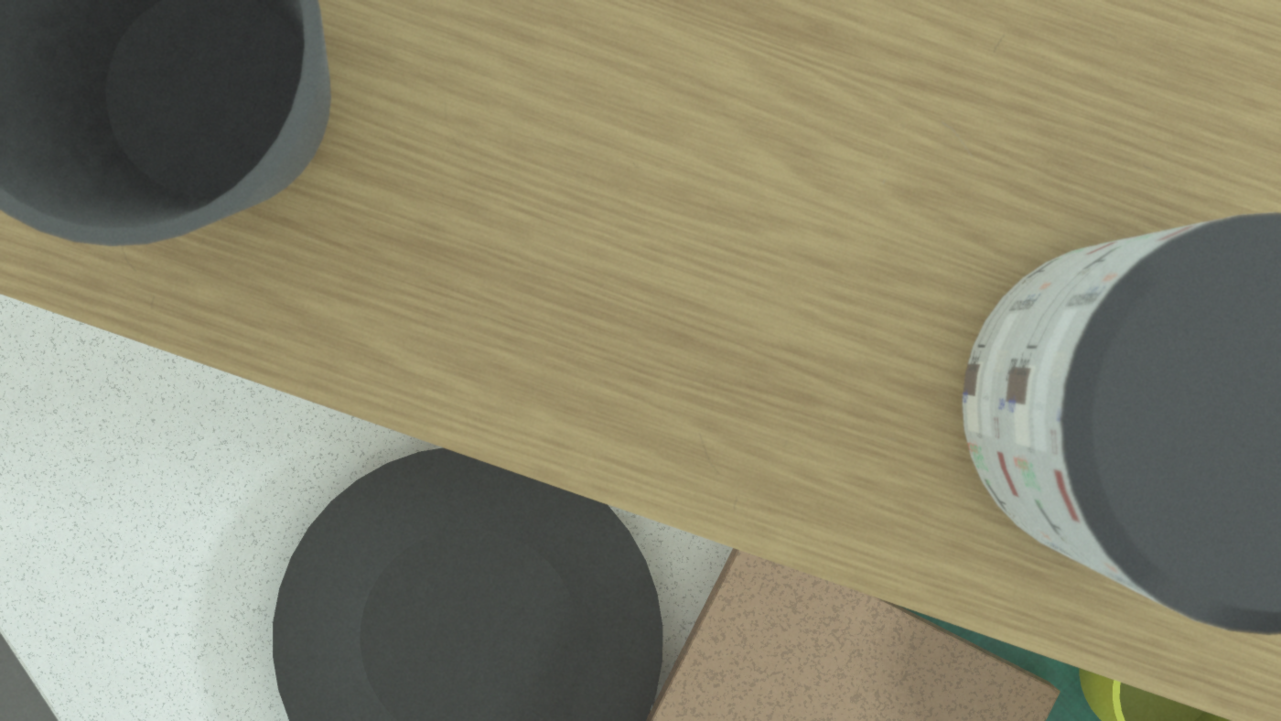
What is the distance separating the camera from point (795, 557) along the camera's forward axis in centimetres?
48.5

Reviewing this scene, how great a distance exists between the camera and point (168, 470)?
42.39 inches

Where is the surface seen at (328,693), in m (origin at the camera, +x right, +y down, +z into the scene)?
(-0.142, 0.151, 1.066)

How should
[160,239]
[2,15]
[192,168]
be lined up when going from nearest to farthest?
1. [160,239]
2. [2,15]
3. [192,168]

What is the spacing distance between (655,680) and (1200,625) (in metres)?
0.594

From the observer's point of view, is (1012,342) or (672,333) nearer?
(1012,342)

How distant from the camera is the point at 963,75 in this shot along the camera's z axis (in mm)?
484

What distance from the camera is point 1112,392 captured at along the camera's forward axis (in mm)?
362

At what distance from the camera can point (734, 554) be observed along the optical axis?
105.2 centimetres

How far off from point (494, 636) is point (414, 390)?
23.66 inches

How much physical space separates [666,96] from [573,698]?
2.048 ft

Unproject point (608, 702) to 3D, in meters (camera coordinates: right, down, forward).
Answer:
(-0.015, 0.155, 1.066)

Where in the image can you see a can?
(1145, 414)

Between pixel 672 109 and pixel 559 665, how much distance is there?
0.621 meters

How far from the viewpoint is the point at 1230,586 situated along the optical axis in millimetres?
363

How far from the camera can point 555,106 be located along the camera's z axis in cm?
48.4

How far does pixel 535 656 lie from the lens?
3.521 feet

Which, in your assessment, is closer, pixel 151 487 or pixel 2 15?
pixel 2 15
